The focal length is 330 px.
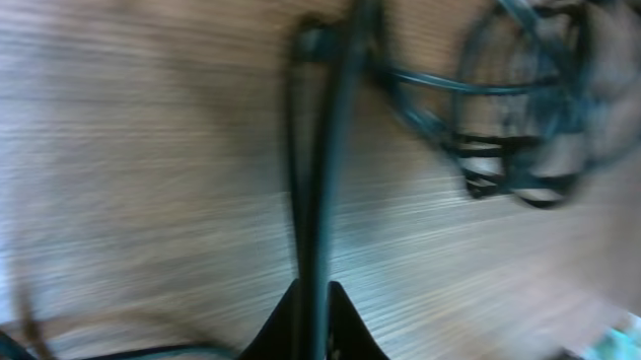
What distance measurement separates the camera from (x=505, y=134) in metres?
0.207

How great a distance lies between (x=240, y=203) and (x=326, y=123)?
4.6 centimetres

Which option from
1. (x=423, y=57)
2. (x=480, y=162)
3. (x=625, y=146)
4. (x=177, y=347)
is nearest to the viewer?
(x=177, y=347)

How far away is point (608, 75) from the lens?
0.263 metres

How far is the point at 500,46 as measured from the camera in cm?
17.6

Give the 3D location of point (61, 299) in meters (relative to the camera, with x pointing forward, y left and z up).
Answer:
(0.100, 0.080, -0.037)

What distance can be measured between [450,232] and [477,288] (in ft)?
0.265

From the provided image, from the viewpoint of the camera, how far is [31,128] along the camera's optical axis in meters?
0.083

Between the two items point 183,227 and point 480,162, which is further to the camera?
point 480,162

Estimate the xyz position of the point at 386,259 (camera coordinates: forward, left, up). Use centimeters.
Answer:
(18.1, -3.6, -4.4)

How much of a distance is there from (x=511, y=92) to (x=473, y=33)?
5.6 cm

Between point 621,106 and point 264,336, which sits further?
point 621,106

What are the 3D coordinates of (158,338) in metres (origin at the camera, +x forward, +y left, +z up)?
(0.122, 0.061, -0.059)

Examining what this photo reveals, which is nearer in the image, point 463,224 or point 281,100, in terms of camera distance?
point 281,100

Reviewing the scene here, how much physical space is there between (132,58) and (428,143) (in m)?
0.134

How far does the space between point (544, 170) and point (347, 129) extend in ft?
0.657

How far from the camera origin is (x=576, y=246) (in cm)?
36.2

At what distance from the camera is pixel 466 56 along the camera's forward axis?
0.537 ft

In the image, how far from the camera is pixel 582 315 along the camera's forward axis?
486mm

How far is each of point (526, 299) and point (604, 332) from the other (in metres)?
0.492

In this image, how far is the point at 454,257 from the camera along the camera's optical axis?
22.2 cm

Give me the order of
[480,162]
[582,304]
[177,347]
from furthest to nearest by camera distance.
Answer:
1. [582,304]
2. [480,162]
3. [177,347]

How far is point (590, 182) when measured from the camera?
1.050 feet
